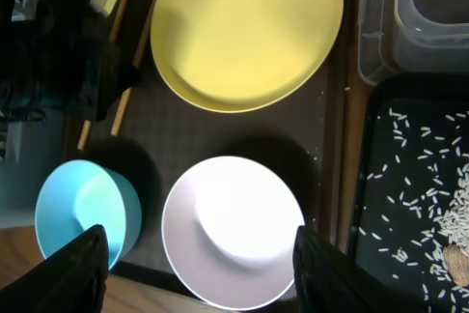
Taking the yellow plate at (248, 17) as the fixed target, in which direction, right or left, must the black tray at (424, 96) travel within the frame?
left
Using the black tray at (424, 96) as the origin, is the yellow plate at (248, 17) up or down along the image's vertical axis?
up
